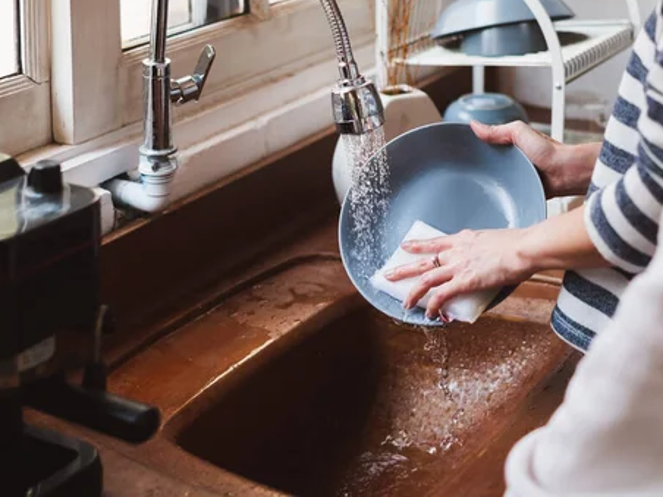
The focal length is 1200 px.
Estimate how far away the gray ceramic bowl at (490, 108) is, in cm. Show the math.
Edge pixels: (443, 115), (526, 115)
Actual size ≈ 13.7 cm
Size in pixels = 526 - 443 = 83 px
Depth = focal length · actual size / size in pixels = 1200 · 13.7 / 83 = 198.1 cm
